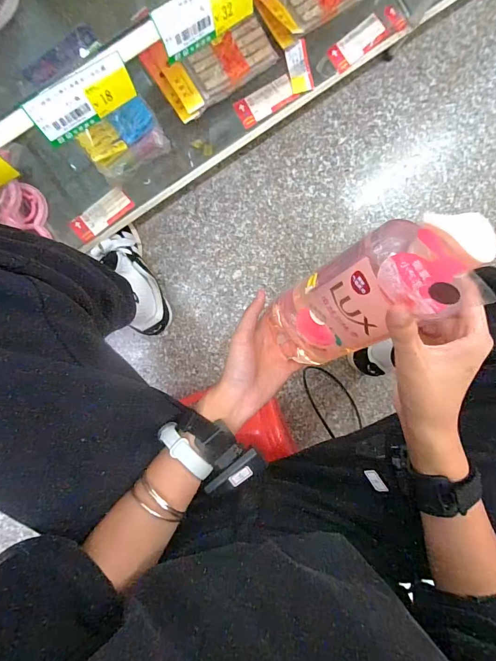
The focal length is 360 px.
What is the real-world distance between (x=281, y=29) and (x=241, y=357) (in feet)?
1.729

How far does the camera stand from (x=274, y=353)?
421 mm

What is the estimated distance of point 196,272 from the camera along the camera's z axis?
0.708m

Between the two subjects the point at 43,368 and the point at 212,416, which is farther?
the point at 212,416

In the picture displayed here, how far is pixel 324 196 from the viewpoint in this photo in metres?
0.707

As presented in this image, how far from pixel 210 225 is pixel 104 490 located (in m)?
0.503

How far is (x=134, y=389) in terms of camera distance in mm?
379

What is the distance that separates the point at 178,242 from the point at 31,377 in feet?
1.416

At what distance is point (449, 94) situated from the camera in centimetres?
69.3

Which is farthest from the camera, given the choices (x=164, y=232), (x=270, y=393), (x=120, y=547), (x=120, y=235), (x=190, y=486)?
(x=164, y=232)

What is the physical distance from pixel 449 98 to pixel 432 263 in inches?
26.94

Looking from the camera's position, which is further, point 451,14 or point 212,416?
point 451,14

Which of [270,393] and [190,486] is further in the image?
[270,393]

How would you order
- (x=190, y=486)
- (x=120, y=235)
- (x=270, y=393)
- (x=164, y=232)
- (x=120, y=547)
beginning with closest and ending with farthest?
(x=120, y=547) < (x=190, y=486) < (x=270, y=393) < (x=120, y=235) < (x=164, y=232)

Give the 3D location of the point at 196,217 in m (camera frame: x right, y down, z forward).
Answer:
(-0.100, -0.217, 0.693)

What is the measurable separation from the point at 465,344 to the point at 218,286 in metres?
0.507

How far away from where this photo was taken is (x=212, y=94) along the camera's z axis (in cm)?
54.3

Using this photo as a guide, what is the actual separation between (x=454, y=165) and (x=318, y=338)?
1.945ft

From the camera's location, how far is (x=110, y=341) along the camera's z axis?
0.706 meters

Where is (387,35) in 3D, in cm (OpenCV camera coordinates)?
(22.8, -48.1, 58.6)

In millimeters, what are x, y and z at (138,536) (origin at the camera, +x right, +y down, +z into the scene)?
(-99, 186, 333)

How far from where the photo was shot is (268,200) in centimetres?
70.0

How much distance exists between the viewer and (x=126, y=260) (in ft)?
1.969
